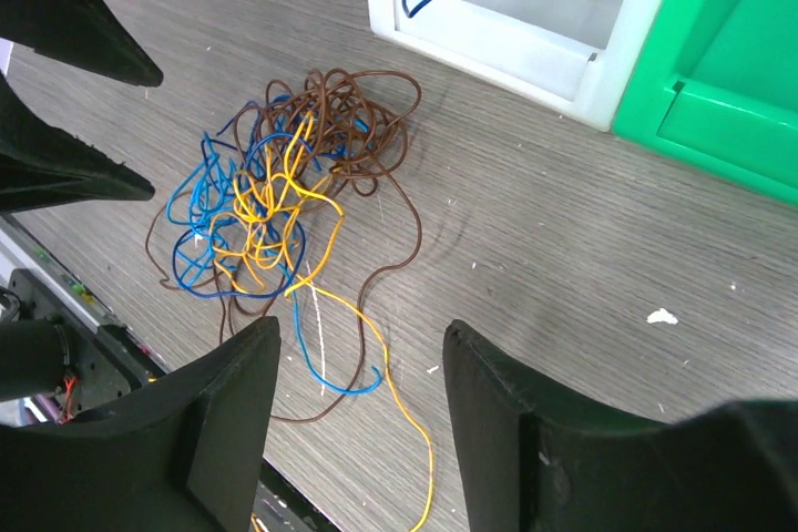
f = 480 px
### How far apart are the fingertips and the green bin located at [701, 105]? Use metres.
Something like 0.132 metres.

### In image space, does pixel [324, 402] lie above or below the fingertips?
Pixel [324, 402] appears below the fingertips in the camera image.

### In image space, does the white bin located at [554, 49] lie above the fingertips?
Yes.

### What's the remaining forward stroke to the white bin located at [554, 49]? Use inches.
About 3.8 inches along the axis.

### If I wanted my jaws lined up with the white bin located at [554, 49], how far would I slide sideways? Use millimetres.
73 millimetres to the right.

